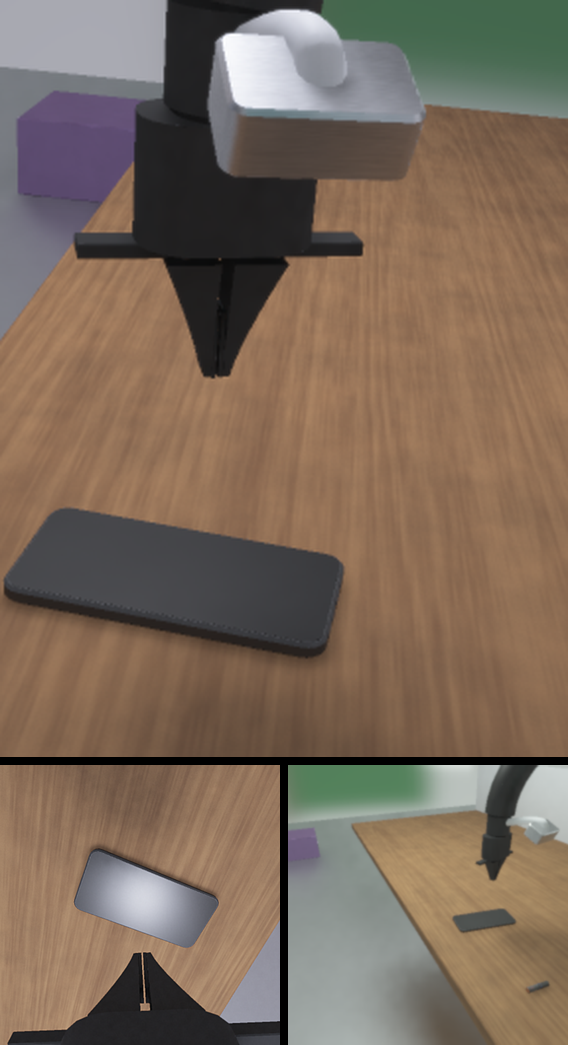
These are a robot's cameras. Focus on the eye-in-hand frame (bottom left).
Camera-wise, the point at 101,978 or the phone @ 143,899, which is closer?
The phone @ 143,899 is closest.
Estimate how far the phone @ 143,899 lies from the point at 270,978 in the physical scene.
121.9 cm or so.
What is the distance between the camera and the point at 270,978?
Depth: 118.7 cm.
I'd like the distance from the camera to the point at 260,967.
Its depth is about 115.6 cm.
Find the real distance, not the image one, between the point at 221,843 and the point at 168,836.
Roughly 5.2 cm in a straight line.
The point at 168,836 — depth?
About 22.1 cm from the camera.
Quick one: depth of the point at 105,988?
It's about 30.0 cm away.
